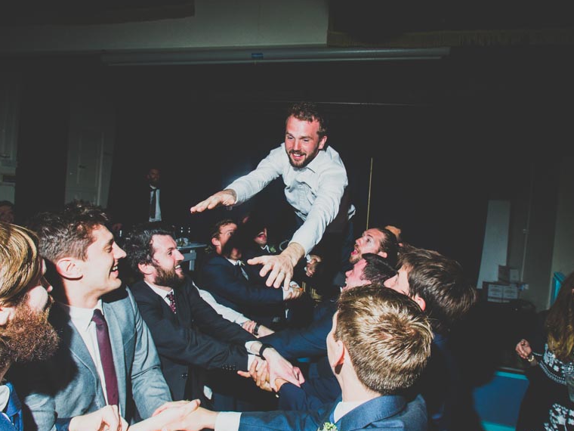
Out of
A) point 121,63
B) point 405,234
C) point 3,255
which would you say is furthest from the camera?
point 405,234

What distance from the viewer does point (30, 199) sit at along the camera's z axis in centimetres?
594

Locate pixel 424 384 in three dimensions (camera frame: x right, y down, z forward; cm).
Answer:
(67, 82, 181)

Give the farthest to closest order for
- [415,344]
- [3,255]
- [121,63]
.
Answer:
[121,63] → [415,344] → [3,255]

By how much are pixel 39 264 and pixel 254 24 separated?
379cm

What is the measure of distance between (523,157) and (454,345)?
5413mm

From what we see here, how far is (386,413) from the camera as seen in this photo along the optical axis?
120 centimetres

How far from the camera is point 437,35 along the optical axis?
364 centimetres

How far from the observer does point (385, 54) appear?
3957 mm

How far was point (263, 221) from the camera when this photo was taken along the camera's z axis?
16.8 feet

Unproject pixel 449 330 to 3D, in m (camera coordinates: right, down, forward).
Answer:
(0.88, 0.62, 2.00)

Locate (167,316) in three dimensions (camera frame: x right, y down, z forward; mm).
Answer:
(-756, 639, 2404)

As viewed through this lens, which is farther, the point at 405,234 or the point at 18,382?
the point at 405,234

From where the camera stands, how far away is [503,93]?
5.35 m

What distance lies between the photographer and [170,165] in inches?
283

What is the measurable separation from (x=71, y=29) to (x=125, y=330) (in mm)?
4638

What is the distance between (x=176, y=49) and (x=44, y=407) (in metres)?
4.18

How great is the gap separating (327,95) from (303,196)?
3856 mm

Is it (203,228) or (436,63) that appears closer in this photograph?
(436,63)

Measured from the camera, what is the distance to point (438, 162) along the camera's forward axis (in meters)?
5.82

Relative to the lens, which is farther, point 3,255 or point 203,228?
point 203,228

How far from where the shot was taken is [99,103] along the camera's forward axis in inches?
293

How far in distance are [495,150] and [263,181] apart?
452cm
